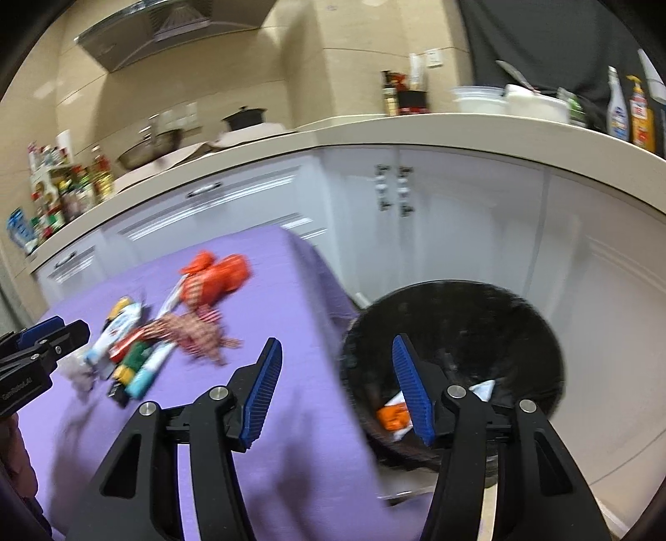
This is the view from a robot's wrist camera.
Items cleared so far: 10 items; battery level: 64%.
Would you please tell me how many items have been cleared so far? So far, 10 items have been cleared.
In terms of distance to the camera, which is greater: the spot at (x=291, y=265) or the spot at (x=404, y=68)? Answer in a sentence. Of the pair the spot at (x=291, y=265) and the spot at (x=404, y=68), the one farther out is the spot at (x=404, y=68).
Which is nearer to us in this shot, the spot at (x=498, y=366) or the spot at (x=309, y=296)? Answer in a sentence. Comparing how far the spot at (x=498, y=366) and the spot at (x=309, y=296) are from the camera, the nearer is the spot at (x=309, y=296).
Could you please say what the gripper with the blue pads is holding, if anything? Nothing; it's empty.
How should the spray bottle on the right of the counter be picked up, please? Upright, gripping its body, avoiding the trigger.
in the picture how much farther away the spot at (x=359, y=376) is than the spot at (x=374, y=428)
Answer in a sentence. The depth gap between the spot at (x=374, y=428) and the farther spot at (x=359, y=376) is 10.0 cm.
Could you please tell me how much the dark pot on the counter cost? I can't tell from a photo.
Checking: how far is the beige counter seen at (x=458, y=129) from the black-lined bin seen at (x=458, y=333)? Answer in a sentence. distance from the beige counter seen at (x=458, y=129) to the black-lined bin seen at (x=458, y=333) is roughly 33.0 cm
